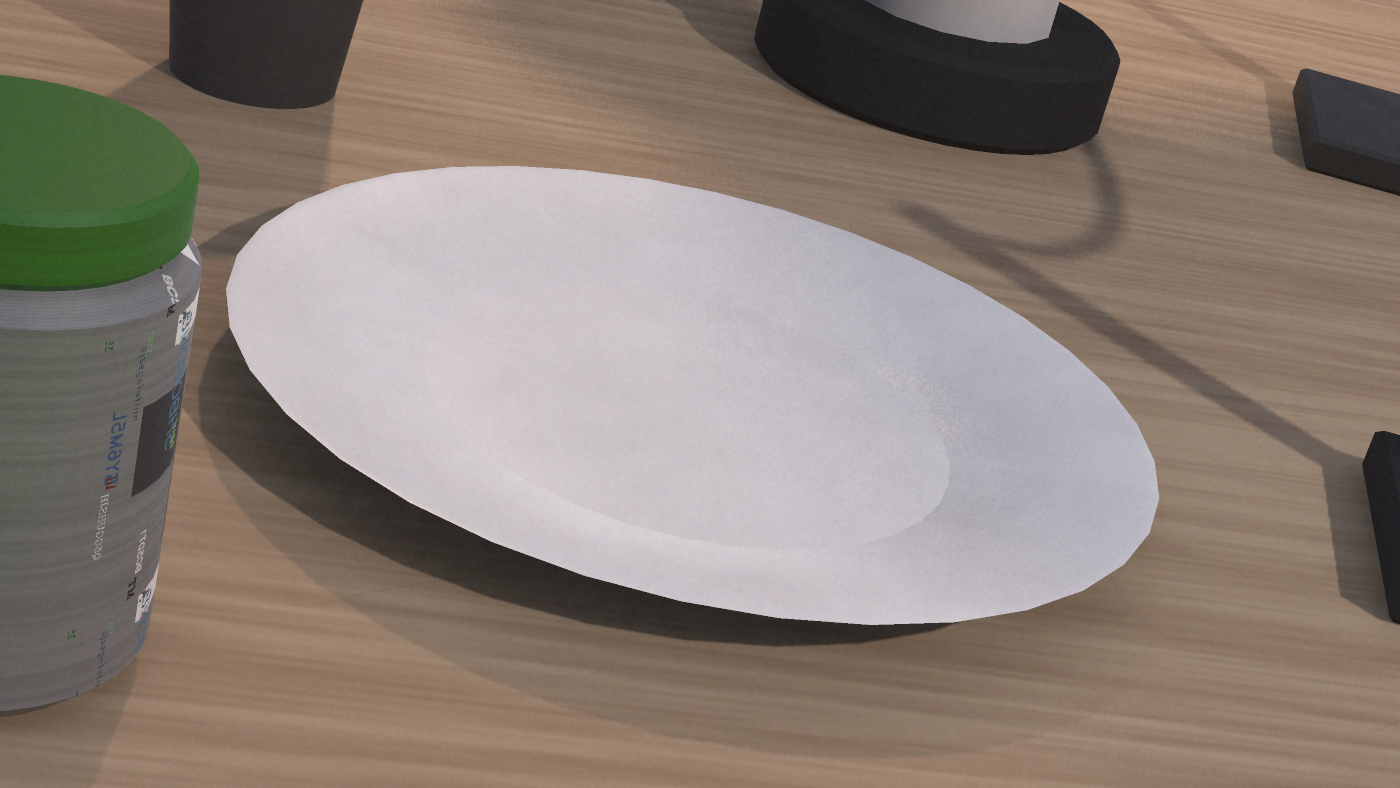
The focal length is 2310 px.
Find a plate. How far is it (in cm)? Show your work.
Position in the image: (692, 395)
Edge pixels: (231, 272), (1153, 517)
Size in pixels = sqrt((1153 - 231)^2 + (517 - 272)^2) = 954 px
Actual size: about 24.2 cm
Distance = focal length * actual size / size in pixels = 2310 * 24.2 / 954 = 58.6 cm
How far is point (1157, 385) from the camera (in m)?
0.710
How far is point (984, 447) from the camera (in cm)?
62.5
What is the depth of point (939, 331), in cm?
67.6
